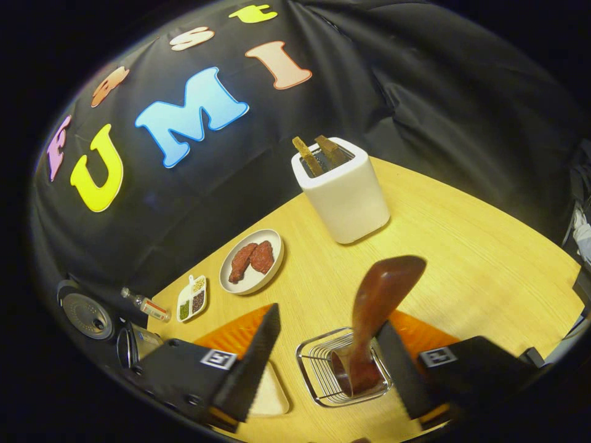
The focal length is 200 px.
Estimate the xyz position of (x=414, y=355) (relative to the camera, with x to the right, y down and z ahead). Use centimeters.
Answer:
(5.3, 7.3, 5.9)

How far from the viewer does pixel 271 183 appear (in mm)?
700

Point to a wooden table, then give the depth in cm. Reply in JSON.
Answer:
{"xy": [470, 258], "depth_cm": 19.2}

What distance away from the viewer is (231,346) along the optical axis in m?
0.080

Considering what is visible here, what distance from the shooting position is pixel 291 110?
60.7 centimetres

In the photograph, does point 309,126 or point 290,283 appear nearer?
point 290,283

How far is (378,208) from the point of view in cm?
30.3

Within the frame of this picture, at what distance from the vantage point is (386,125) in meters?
0.662

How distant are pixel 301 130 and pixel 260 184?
0.271m

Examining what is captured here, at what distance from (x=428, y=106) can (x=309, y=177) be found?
2.146 feet

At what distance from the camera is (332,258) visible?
0.353 metres

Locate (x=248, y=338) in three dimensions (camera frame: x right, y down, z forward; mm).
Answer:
(-29, 73, 90)

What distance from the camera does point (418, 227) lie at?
288mm

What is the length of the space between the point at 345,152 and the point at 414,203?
0.173 meters

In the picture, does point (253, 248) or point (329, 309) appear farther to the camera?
point (253, 248)

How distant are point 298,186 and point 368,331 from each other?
0.678 metres

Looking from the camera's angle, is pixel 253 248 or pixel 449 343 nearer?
pixel 449 343

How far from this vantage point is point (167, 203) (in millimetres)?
613
